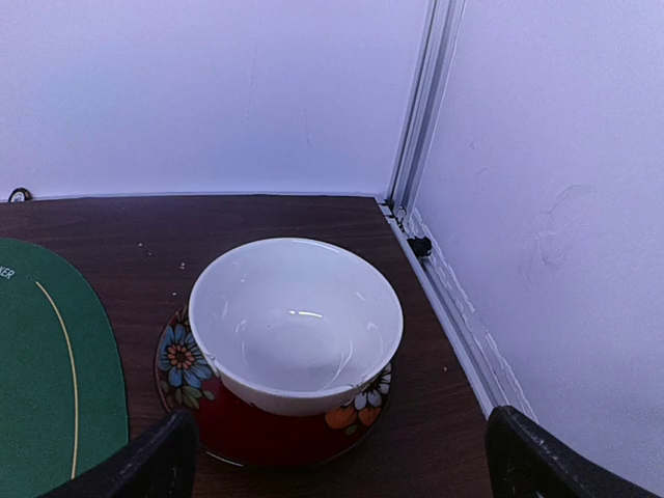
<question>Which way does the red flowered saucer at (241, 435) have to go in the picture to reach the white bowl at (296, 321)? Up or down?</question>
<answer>up</answer>
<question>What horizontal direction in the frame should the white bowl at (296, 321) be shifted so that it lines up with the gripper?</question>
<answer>right</answer>
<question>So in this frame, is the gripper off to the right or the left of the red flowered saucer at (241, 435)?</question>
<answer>right</answer>
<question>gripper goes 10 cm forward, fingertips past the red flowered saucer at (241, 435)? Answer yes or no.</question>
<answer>yes</answer>
